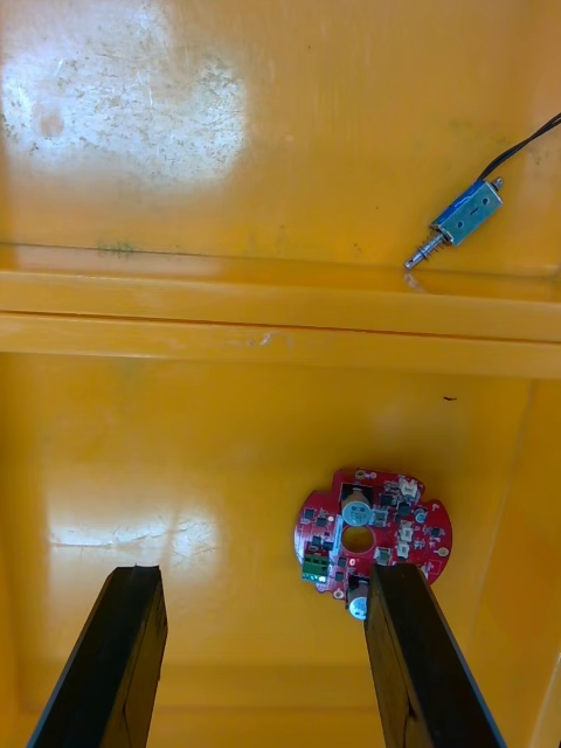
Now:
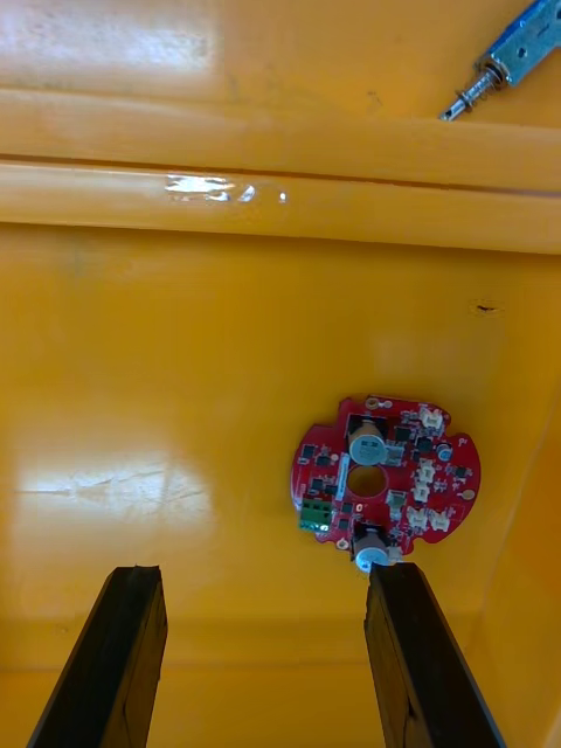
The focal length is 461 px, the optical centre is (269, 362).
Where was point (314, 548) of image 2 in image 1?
[315, 599]
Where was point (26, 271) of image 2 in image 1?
[91, 370]
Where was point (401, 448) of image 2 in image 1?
[385, 511]
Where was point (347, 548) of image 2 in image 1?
[343, 598]
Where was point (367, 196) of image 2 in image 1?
[347, 340]
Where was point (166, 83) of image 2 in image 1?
[205, 240]
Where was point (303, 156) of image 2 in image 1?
[303, 316]
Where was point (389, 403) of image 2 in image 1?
[374, 475]
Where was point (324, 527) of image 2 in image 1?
[322, 579]
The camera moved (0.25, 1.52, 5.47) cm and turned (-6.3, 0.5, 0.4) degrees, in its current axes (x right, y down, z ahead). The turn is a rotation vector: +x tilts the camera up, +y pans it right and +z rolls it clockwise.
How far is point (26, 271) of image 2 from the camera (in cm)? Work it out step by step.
Same point in image 1: (91, 370)
Lens distortion: small
Corrected for the turn = (91, 370) rotated by (6.3, -0.5, -0.4) degrees = (86, 320)
Shift in x = 86 - 26 = 60 px
Pixels from centre = 86 - 269 = -183 px
Depth = (focal length * move right - pixels from centre * move ahead) / shift = (461 * 0.25 - (-183) * 5.47) / 60 = (115.25 - (-1001.01)) / 60 = 1116.26 / 60 = 18.6 cm
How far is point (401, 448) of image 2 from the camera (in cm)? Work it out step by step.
Same point in image 1: (385, 511)
Lens distortion: small
Corrected for the turn = (385, 511) rotated by (6.3, -0.5, -0.4) degrees = (378, 456)
Shift in x = 378 - 401 = -23 px
Pixels from centre = 378 - 269 = 109 px
Depth = (focal length * move right - pixels from centre * move ahead) / shift = (461 * 0.25 - 109 * 5.47) / (-23) = (115.25 - 596.23) / (-23) = -480.98 / (-23) = 20.9 cm
